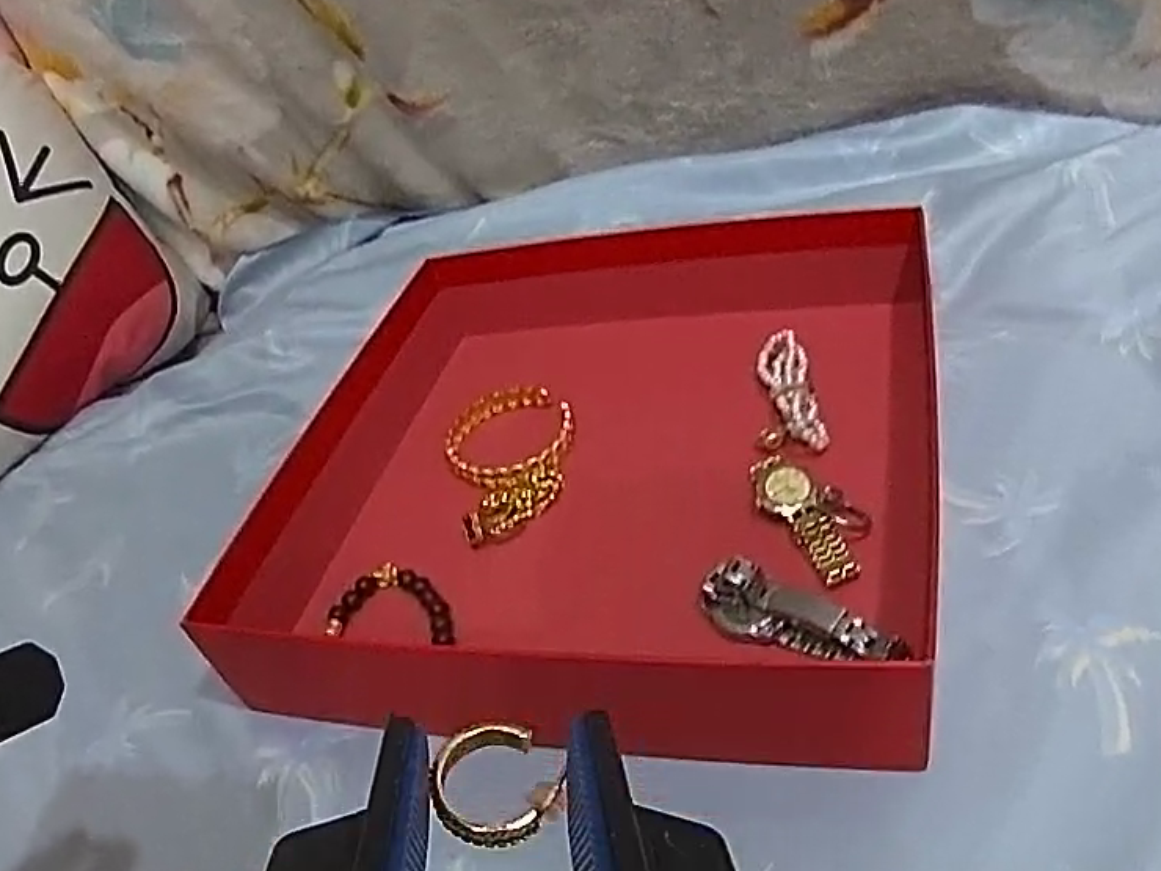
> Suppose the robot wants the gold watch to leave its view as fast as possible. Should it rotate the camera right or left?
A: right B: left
B: left
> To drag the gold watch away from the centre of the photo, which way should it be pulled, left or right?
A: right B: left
A: right
